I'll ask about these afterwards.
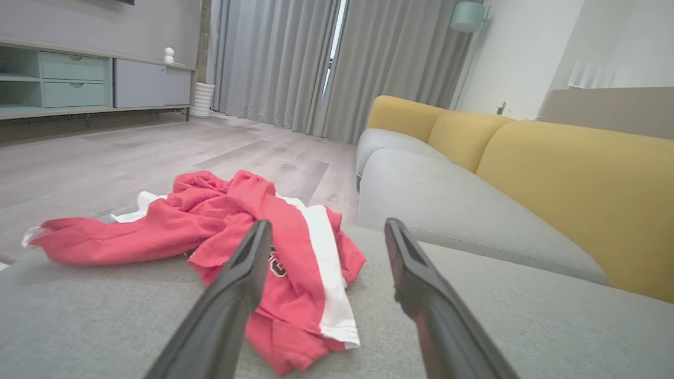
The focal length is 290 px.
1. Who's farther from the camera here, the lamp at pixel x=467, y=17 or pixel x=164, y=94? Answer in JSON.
{"estimate": "lamp at pixel x=467, y=17"}
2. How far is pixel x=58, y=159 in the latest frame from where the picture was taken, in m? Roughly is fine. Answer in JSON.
{"estimate_m": 1.3}
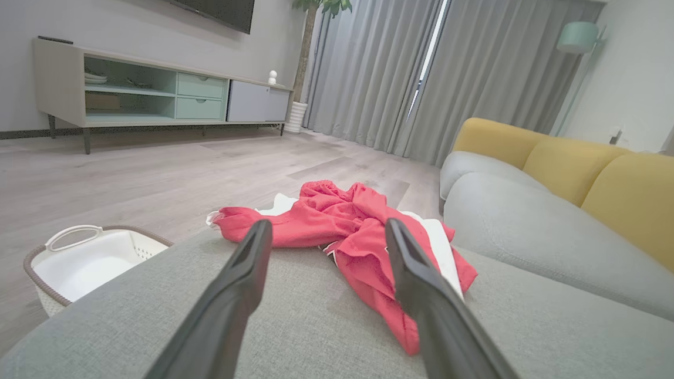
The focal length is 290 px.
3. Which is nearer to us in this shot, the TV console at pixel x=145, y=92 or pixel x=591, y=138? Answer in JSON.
{"estimate": "TV console at pixel x=145, y=92"}
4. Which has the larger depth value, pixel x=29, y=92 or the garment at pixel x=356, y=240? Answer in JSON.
{"estimate": "pixel x=29, y=92"}
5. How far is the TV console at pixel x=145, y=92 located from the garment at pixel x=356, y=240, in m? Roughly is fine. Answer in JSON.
{"estimate_m": 1.8}
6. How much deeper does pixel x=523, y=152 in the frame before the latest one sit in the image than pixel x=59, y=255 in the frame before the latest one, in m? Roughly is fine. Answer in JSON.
{"estimate_m": 1.0}
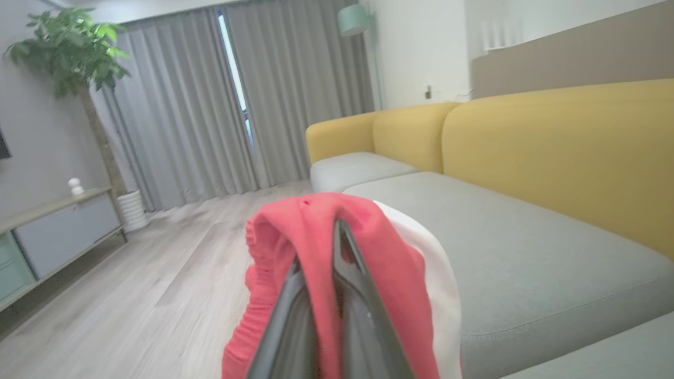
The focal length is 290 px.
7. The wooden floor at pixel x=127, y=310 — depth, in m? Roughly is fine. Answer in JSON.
{"estimate_m": 1.3}
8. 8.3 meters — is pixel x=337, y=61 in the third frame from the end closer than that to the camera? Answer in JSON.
{"estimate": true}
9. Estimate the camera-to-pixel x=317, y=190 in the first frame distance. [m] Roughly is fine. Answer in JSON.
{"estimate_m": 1.7}
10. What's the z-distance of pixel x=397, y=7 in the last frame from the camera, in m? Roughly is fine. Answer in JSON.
{"estimate_m": 2.4}
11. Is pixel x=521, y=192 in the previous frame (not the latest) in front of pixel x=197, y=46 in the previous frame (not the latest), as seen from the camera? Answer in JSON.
{"estimate": true}
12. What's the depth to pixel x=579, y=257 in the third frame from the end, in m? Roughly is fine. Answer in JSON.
{"estimate_m": 0.7}
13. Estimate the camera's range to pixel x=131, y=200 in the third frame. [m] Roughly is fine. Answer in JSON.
{"estimate_m": 2.5}
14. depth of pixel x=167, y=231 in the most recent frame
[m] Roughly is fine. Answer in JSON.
{"estimate_m": 2.4}
